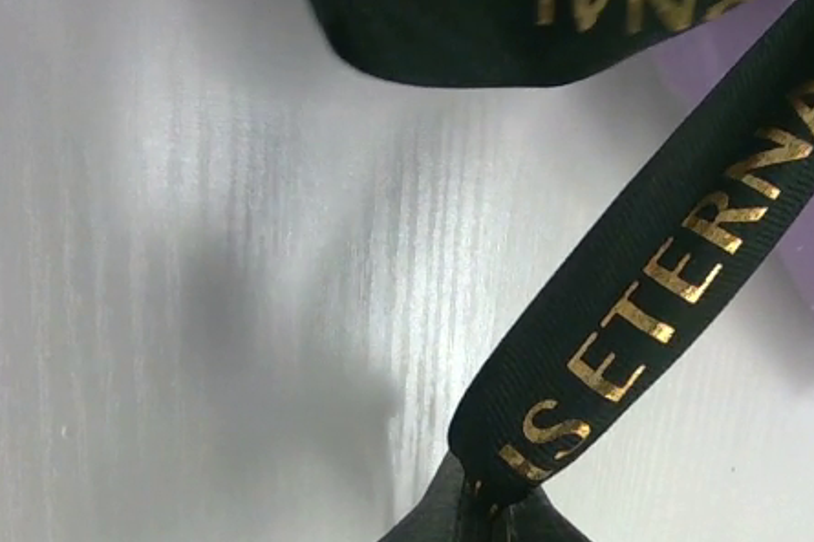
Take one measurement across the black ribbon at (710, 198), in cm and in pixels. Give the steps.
Actual size ≈ 2.0 cm
Opposite edges: (657, 154), (771, 249)
Apparent size = √((771 - 657)² + (249 - 154)²) = 148 px
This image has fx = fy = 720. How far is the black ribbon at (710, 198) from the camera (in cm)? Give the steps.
Depth = focal length × actual size / apparent size = 720 × 2.0 / 148 = 9.7 cm
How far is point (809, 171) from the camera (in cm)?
8.9
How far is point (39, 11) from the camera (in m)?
0.115
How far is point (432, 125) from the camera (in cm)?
15.3
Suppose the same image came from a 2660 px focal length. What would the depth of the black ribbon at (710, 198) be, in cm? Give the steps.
Depth = focal length × actual size / apparent size = 2660 × 2.0 / 148 = 35.9 cm
